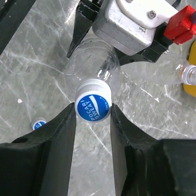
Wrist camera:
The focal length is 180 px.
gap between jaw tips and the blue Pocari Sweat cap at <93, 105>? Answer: approx. 1.4 centimetres
